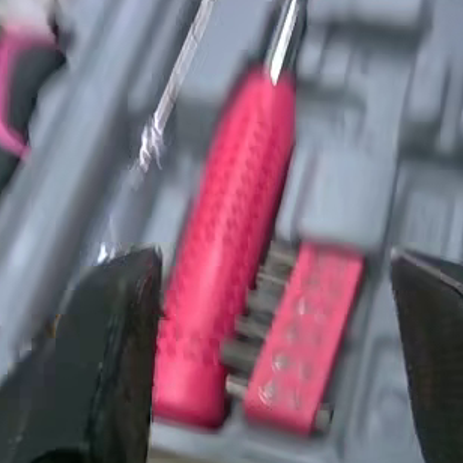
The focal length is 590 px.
How much jaw opening does the pink bit holder require (cm)?
1.7

Please determine how far apart the pink bit holder and the hammer handle are. I need it in cm.
3.4

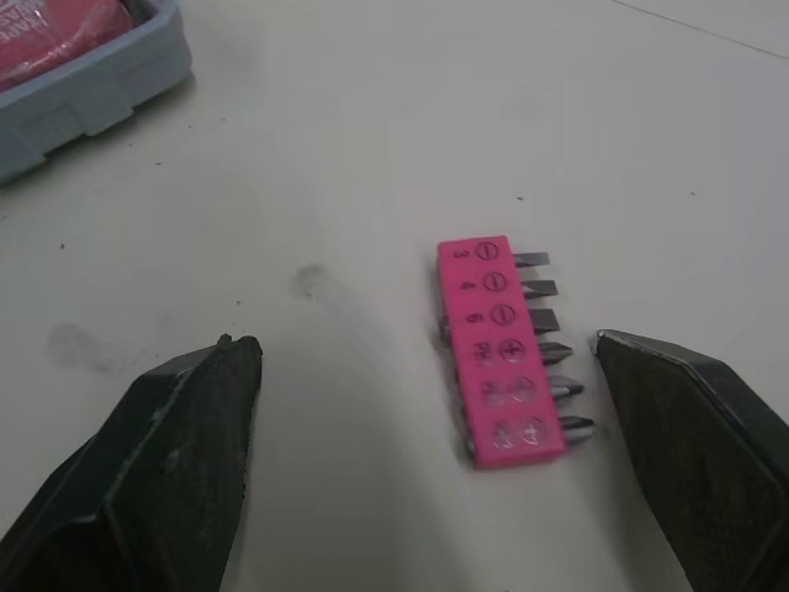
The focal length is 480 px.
How much jaw opening does the loose pink bit holder require (cm)?
1.6

